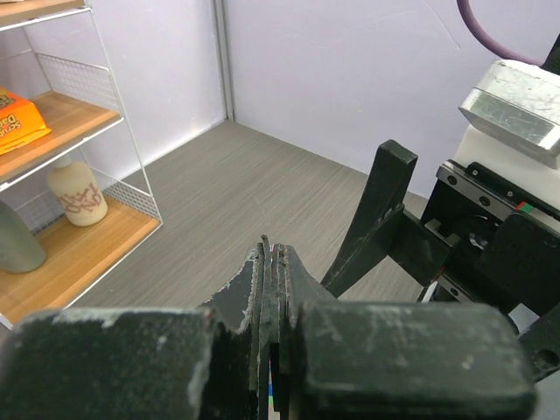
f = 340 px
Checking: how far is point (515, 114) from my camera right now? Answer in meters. 0.129 m
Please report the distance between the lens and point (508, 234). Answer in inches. 6.4 in
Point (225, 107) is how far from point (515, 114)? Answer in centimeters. 99.3 cm
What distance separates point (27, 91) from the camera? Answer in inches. 23.4 in
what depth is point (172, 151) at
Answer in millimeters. 918 mm
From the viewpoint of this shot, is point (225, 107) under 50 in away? yes
